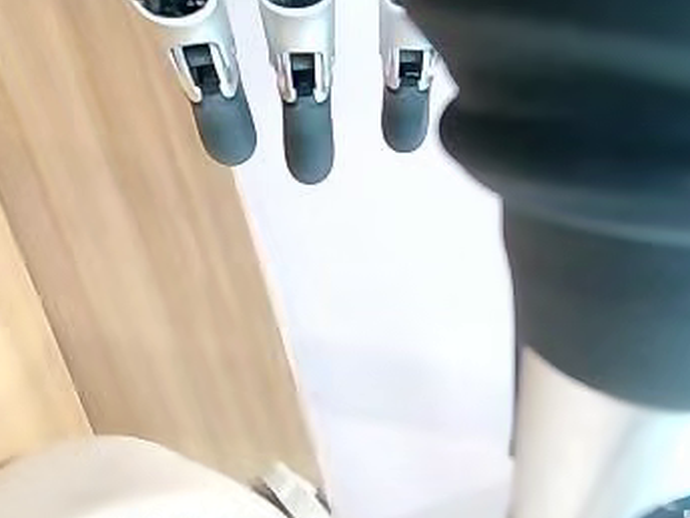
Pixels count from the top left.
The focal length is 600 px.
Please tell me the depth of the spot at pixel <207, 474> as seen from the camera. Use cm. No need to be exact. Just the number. 12
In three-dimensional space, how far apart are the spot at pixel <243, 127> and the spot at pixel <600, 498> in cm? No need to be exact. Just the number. 10
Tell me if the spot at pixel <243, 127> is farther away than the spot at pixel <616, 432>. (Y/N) Y
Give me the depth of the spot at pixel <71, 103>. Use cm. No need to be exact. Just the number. 16
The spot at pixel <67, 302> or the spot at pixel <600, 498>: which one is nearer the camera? spot at pixel <600, 498>
